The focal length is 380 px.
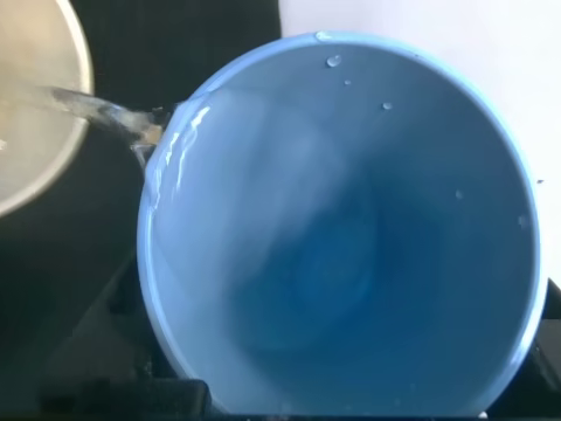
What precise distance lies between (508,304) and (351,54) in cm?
6.2

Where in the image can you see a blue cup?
(338, 222)

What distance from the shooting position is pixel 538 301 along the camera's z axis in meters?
0.07

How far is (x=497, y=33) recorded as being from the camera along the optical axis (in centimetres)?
33.5

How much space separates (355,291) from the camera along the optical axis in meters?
0.12

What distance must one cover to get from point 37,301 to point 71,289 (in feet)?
0.07

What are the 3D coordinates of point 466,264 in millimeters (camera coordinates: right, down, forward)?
(46, 13, 92)

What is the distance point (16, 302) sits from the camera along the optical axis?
0.705 ft

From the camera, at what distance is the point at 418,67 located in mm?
78

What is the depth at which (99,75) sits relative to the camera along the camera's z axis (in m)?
0.22

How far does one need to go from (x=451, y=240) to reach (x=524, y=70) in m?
0.32

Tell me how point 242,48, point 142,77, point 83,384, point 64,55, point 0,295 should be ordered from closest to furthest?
point 83,384 → point 64,55 → point 0,295 → point 142,77 → point 242,48

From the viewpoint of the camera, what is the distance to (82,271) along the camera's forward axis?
0.24 m

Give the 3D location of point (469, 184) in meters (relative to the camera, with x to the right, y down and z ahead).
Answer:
(0.045, -0.006, 0.089)

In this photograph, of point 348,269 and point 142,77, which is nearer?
point 348,269

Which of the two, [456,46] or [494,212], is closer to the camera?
[494,212]

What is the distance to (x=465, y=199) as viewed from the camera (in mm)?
92

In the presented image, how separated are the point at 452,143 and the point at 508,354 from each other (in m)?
0.05
